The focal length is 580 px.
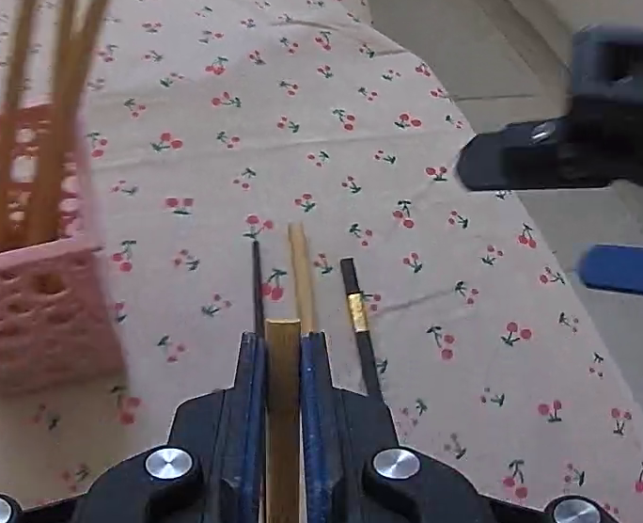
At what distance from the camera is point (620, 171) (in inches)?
5.12

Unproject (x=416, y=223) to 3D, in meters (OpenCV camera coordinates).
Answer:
(0.052, -0.020, 0.316)

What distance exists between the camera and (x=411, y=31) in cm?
86.6

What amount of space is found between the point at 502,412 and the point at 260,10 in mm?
313

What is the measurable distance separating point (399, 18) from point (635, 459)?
802mm

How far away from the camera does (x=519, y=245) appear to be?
0.32 meters

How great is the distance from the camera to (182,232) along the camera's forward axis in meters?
0.29

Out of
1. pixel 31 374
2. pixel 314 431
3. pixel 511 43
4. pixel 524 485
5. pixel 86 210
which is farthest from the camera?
pixel 511 43

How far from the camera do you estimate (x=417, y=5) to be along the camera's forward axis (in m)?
0.91

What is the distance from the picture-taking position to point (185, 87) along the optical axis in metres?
0.34

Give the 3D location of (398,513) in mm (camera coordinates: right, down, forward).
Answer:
(11, 35, 74)

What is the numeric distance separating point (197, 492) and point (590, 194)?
2.504 ft

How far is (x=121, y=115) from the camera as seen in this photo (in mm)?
320

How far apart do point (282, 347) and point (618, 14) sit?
80.7cm

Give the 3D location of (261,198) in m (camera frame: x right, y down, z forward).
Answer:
(-0.032, -0.033, 0.309)

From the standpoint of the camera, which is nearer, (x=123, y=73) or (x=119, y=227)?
(x=119, y=227)

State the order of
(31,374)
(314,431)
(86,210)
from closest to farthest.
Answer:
(314,431)
(86,210)
(31,374)

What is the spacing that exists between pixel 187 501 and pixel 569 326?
10.39 inches

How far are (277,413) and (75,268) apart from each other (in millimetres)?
92

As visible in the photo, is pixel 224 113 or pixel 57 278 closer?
pixel 57 278

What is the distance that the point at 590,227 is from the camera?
0.69 metres

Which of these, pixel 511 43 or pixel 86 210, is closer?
pixel 86 210

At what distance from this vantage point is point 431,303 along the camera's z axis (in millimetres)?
290
